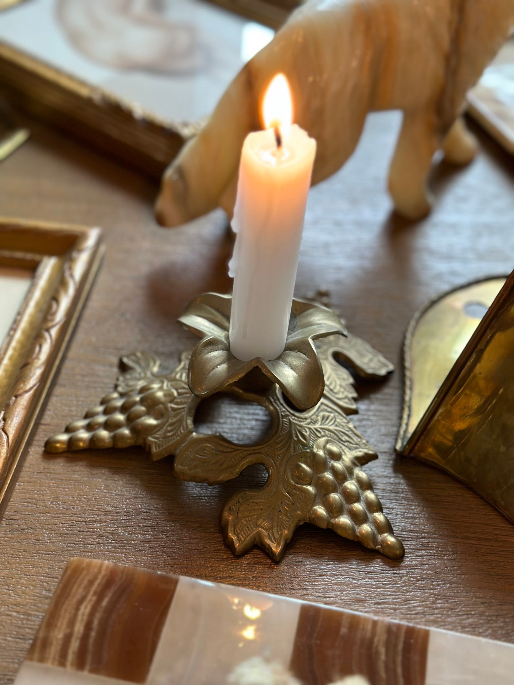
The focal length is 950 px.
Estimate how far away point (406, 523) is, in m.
0.325
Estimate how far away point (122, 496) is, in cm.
32.6
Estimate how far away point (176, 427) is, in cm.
33.2
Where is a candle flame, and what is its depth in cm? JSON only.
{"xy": [277, 103], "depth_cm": 30.0}
